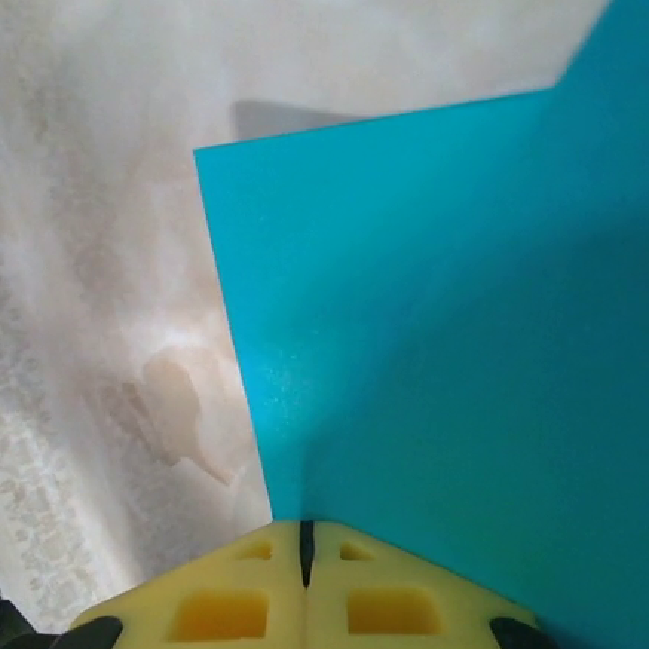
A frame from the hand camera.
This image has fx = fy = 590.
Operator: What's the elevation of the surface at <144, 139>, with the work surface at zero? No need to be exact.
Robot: Measured up from the work surface, the surface at <144, 139> is at 0 centimetres.
